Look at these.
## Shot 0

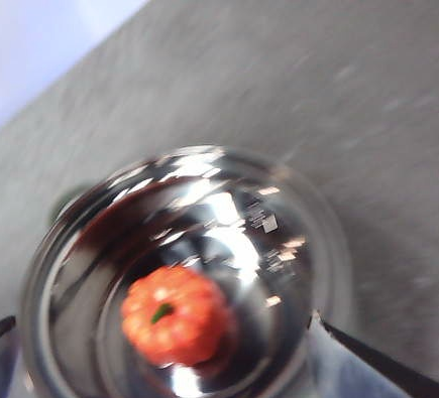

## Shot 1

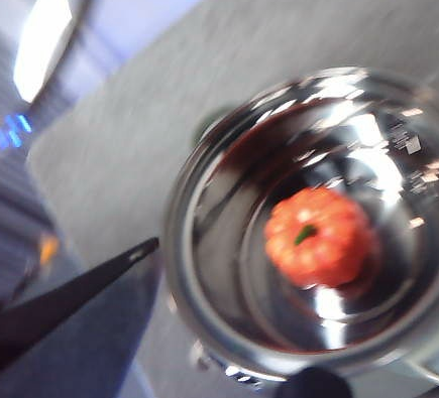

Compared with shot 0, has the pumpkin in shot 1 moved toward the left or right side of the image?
right
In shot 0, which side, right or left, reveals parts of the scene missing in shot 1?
right
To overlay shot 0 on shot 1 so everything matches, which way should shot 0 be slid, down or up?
up
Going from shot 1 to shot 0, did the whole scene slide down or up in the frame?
down
